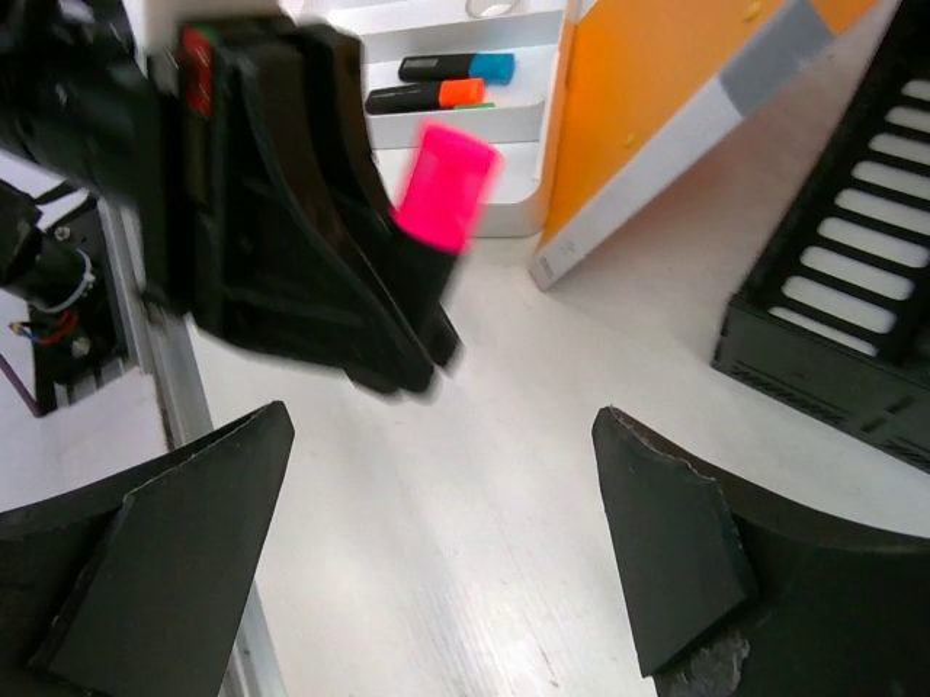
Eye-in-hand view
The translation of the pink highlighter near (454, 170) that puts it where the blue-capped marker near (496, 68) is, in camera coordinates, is 1.1 inches to the right, 7.1 inches up and 11.6 inches forward.
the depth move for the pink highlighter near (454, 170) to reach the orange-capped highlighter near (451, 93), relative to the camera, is farther
